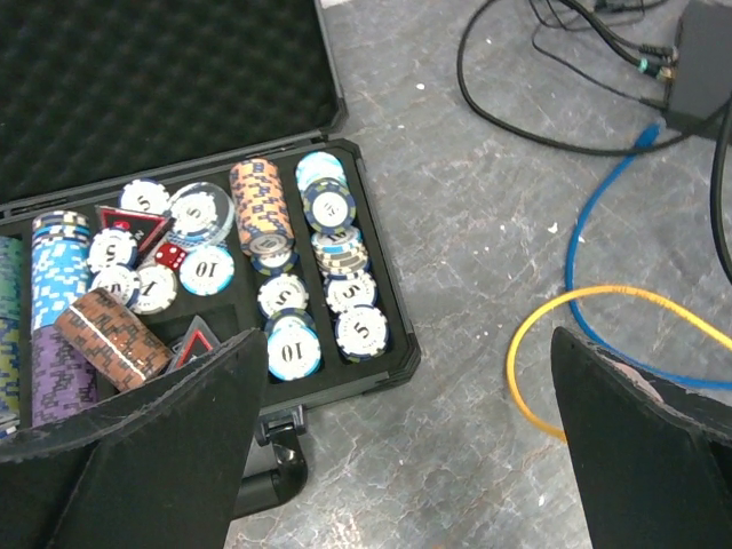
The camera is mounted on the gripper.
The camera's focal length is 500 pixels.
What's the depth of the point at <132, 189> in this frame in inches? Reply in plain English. It's about 16.3 inches away.
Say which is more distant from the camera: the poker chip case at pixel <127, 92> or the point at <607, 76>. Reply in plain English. The point at <607, 76> is further away.
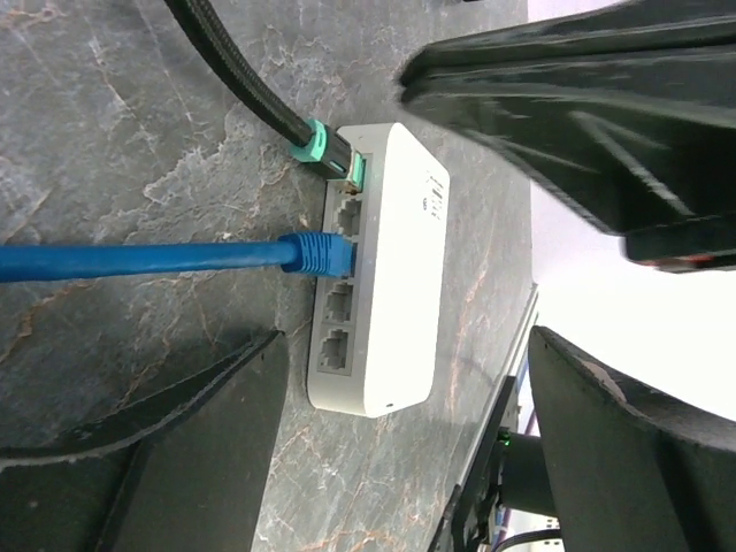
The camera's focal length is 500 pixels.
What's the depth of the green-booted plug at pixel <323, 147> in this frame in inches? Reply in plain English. It's about 5.7 inches away.
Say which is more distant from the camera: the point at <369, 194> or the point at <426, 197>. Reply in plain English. The point at <426, 197> is further away.
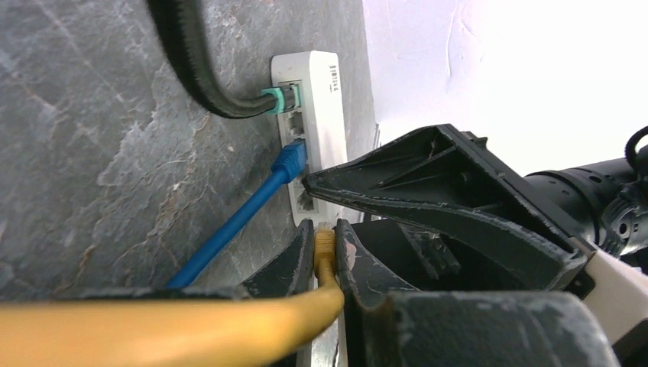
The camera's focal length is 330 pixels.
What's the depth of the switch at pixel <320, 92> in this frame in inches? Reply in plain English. It's about 6.9 inches away.
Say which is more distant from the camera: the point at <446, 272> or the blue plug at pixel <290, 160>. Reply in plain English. The point at <446, 272> is further away.
